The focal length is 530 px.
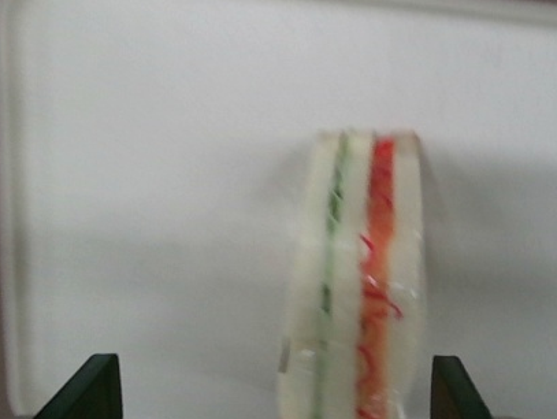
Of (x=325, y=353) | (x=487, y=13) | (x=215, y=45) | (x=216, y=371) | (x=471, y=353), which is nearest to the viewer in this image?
(x=325, y=353)

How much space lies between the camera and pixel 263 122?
25.4cm

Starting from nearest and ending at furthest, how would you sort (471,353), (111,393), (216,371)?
(111,393), (471,353), (216,371)

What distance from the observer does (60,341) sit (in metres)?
0.31

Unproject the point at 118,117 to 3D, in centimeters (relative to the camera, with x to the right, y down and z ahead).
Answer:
(-7.8, -4.6, 26.6)

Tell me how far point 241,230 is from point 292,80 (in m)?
0.08

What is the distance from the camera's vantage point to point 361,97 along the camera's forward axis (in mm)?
242

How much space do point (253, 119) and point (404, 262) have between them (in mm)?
105

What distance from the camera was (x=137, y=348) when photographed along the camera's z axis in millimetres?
303

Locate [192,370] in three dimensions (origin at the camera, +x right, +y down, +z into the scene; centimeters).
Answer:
(-4.7, 8.9, 30.1)

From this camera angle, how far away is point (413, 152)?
23.3cm

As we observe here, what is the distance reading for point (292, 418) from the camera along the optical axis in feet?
0.66

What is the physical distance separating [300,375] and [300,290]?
31 millimetres

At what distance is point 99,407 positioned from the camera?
140 mm

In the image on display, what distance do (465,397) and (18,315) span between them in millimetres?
266

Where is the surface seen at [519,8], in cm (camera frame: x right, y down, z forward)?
(10.5, -8.7, 22.0)

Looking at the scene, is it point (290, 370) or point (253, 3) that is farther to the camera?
point (253, 3)

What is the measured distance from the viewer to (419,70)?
0.23m

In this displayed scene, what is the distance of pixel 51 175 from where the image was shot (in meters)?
0.28

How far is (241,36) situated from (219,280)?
12.3 cm

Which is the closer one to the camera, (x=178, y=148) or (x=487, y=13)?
(x=487, y=13)

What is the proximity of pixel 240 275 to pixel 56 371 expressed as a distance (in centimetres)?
12.7
